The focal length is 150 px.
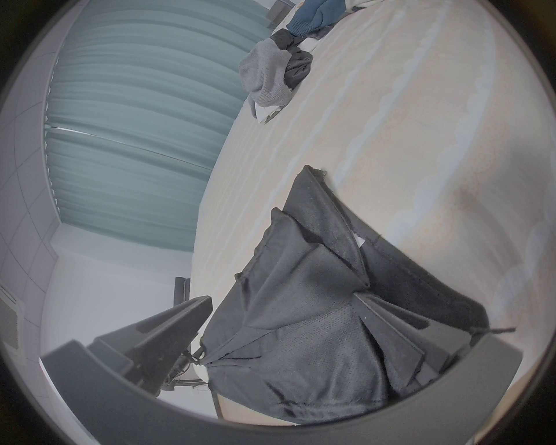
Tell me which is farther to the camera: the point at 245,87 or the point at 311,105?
the point at 245,87

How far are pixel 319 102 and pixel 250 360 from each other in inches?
15.28

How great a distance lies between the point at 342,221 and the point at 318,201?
0.028m

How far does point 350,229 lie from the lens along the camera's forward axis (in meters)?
0.113

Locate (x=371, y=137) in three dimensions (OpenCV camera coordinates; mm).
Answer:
(84, -76, 109)

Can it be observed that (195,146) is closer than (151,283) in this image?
Yes

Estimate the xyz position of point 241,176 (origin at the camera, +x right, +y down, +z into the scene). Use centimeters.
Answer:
(-9.9, -12.4, 39.1)

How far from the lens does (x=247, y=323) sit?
18.0 cm

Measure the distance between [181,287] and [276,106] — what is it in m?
2.518

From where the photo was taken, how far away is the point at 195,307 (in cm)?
7.1

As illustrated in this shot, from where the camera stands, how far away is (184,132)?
1.144 metres

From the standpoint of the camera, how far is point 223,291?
1.073 ft

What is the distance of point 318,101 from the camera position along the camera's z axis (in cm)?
18.0

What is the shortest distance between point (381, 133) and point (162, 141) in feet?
5.702

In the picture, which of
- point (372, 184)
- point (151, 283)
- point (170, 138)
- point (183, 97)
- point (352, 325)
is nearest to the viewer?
point (352, 325)

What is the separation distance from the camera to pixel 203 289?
1.730 feet

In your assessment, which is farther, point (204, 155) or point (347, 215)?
point (204, 155)

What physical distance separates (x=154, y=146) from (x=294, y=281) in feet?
5.832

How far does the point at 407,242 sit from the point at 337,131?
13.2cm

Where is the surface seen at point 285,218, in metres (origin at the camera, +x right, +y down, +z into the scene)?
(0.009, -0.005, 0.172)

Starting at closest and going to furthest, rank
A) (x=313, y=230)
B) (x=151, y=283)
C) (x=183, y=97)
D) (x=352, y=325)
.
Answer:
1. (x=352, y=325)
2. (x=313, y=230)
3. (x=183, y=97)
4. (x=151, y=283)

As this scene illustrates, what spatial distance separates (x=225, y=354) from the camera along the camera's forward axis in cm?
23.7

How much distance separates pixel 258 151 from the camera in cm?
32.8
